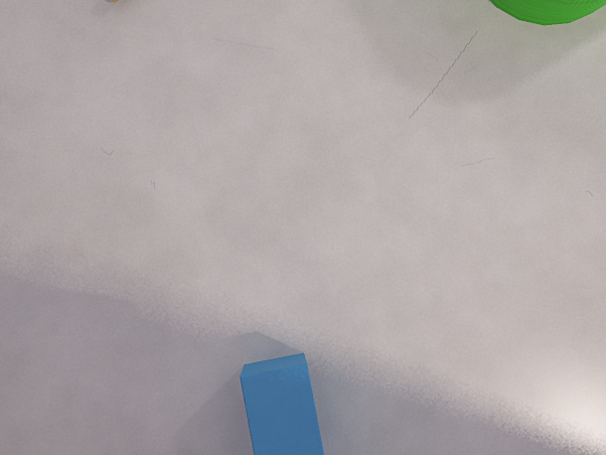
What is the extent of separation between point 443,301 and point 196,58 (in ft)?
0.556

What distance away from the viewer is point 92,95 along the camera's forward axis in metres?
0.261

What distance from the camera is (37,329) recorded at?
9.88 inches

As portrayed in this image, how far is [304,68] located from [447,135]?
3.07 inches

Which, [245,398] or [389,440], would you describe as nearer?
[245,398]

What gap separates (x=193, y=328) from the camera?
0.834ft

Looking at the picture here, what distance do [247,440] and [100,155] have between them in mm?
154

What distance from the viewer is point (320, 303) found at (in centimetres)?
25.8

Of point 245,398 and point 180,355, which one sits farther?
point 180,355

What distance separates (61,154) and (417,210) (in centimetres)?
17.5

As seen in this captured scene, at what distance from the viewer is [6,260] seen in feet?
0.829

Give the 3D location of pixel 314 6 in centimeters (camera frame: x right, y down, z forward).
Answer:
(0.6, -11.0, 26.9)

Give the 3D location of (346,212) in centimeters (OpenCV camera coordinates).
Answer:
(2.1, -0.7, 26.2)

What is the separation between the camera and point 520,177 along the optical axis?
0.267 metres

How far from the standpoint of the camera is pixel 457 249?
0.263 metres

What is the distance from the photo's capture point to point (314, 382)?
0.836 ft
